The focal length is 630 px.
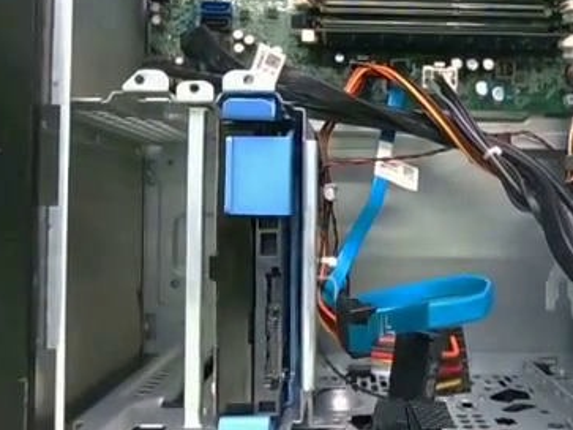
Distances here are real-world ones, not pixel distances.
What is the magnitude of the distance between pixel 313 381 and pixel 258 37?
20.4 cm

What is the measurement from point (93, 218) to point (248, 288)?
0.105m

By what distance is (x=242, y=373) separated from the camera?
0.711 feet

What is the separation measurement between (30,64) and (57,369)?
9.5 cm

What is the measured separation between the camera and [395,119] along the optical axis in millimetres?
290

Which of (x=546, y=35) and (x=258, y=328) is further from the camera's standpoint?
(x=546, y=35)

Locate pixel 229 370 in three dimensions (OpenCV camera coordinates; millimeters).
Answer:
(-18, 52, 217)

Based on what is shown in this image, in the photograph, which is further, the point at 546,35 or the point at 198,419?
the point at 546,35

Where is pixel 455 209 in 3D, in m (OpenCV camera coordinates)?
(0.100, -0.003, 0.362)

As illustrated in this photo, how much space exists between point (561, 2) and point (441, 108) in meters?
0.103

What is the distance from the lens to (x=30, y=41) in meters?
0.200

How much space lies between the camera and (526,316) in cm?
35.8

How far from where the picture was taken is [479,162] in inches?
11.46

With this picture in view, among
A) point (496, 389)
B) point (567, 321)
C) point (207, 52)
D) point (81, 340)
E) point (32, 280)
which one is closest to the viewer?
point (32, 280)

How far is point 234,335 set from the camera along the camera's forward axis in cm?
21.7

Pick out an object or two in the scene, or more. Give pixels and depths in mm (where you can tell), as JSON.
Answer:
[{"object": "blue ribbon cable", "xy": [412, 304]}, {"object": "grey metal cage", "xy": [142, 275], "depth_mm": 368}]

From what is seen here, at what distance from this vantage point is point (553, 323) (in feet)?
1.167

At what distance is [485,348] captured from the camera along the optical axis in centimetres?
36.1
